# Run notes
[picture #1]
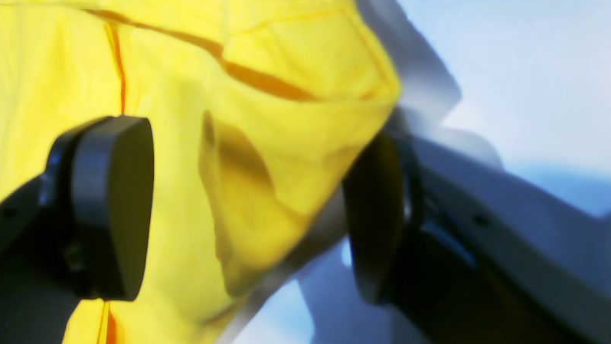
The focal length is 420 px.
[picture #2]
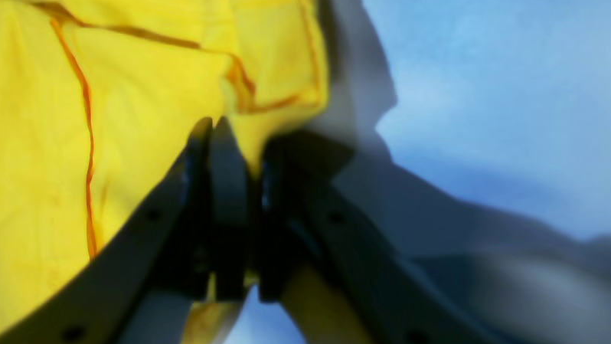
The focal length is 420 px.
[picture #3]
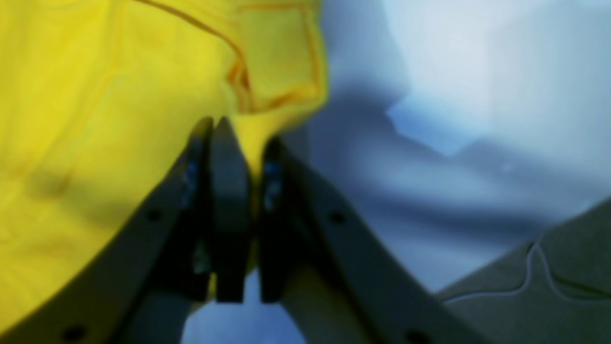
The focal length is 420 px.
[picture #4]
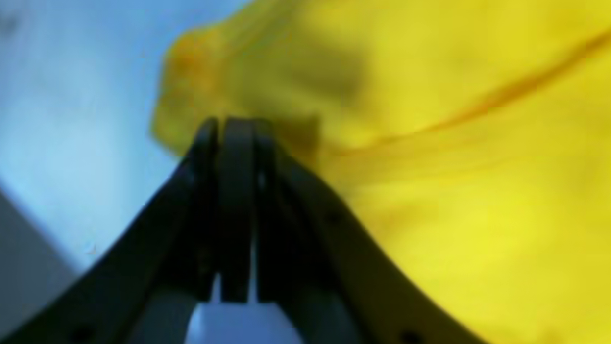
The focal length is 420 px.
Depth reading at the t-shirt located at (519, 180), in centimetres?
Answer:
17 cm
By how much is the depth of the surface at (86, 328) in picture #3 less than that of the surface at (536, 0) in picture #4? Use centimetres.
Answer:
10 cm
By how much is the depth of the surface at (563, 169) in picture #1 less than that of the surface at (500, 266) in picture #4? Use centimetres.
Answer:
7 cm
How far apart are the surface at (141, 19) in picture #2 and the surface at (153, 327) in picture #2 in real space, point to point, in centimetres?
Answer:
10 cm
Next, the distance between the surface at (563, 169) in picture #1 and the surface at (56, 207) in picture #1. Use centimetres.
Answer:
10 cm
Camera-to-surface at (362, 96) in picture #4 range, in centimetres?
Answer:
17 cm
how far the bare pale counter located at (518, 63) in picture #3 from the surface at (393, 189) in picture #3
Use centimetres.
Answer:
5 cm
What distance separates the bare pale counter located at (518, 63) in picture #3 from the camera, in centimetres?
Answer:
13 cm
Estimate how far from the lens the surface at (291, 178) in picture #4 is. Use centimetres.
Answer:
9 cm
